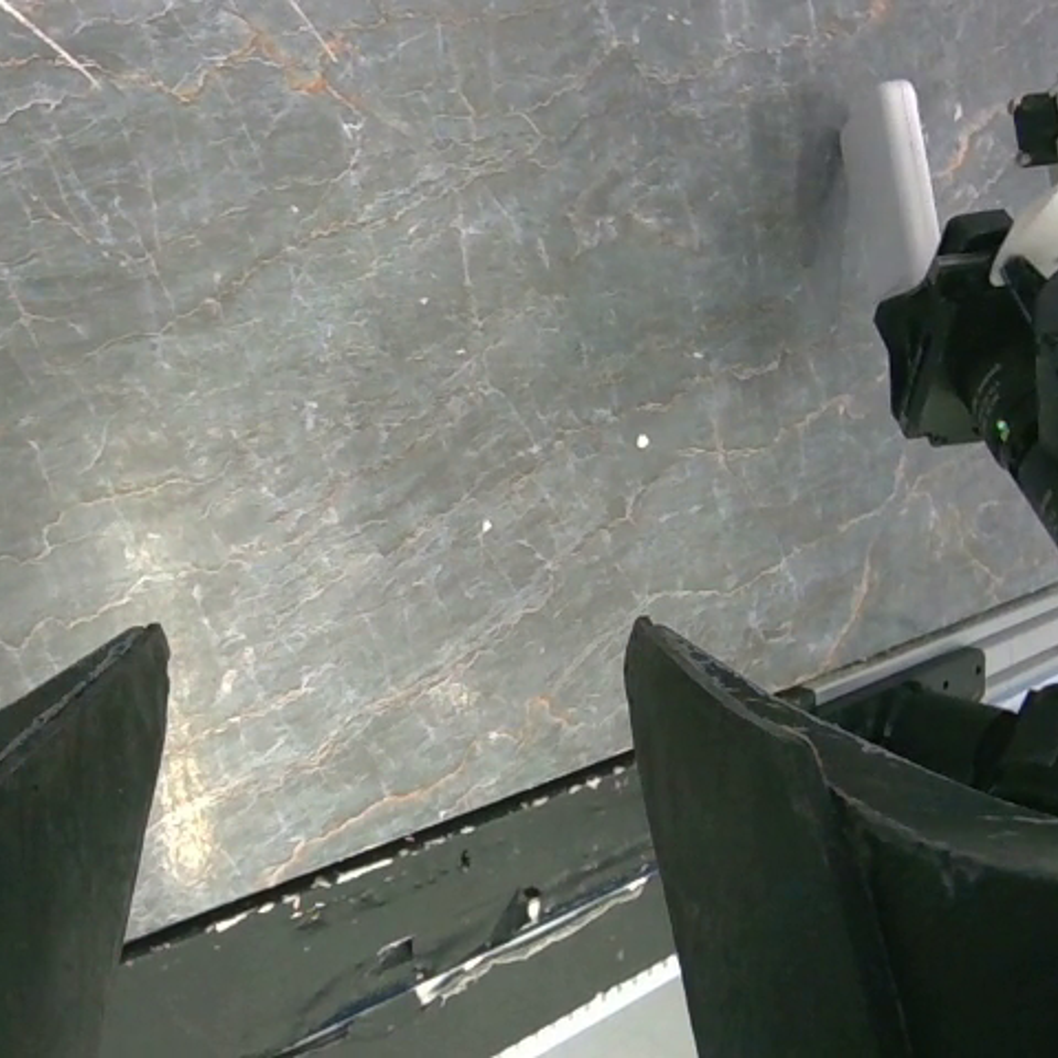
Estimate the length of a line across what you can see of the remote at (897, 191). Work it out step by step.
True span ≈ 4.6 cm
Opposite edges: (846, 193), (934, 191)
Span in the image = √((934 − 846)² + (193 − 191)²) = 88 px
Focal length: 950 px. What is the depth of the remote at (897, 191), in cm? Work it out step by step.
Distance from the camera = focal length × true span ÷ span in the image = 950 × 4.6 ÷ 88 = 49.7 cm
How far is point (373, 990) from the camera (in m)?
0.393
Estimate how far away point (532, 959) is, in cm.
43.8
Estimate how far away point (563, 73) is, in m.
0.401
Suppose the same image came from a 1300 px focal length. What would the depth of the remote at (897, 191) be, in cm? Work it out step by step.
Distance from the camera = focal length × true span ÷ span in the image = 1300 × 4.6 ÷ 88 = 68.0 cm
